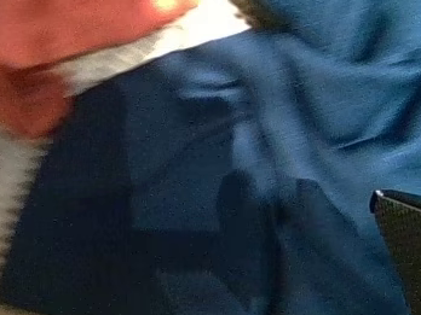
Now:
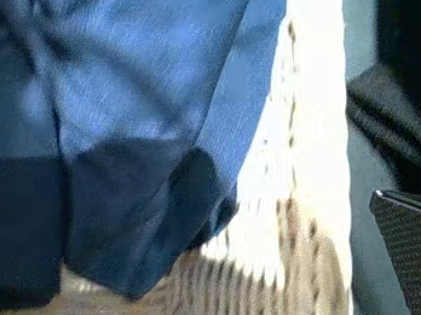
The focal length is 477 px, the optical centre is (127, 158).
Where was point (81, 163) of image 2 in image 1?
[307, 269]
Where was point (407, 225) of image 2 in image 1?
on the gripper
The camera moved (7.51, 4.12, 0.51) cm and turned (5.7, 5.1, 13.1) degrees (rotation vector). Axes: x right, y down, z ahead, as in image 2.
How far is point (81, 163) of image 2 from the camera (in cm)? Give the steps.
In image 1: (307, 269)
Lens distortion: small
Corrected for the turn = (307, 269) rotated by (-5.7, -5.1, -13.1) degrees = (289, 276)
Shift in x = 289 - 81 = 208 px
Pixels from centre = 289 - 127 = 162 px
Depth = (focal length * move right - pixels from centre * move ahead) / shift = (477 * 7.51 - 162 * 0.51) / 208 = (3582.27 - 82.62) / 208 = 3499.65 / 208 = 16.8 cm
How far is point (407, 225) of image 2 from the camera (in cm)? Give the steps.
In image 1: it moves with the camera, so can't triangulate
Depth: about 9.1 cm
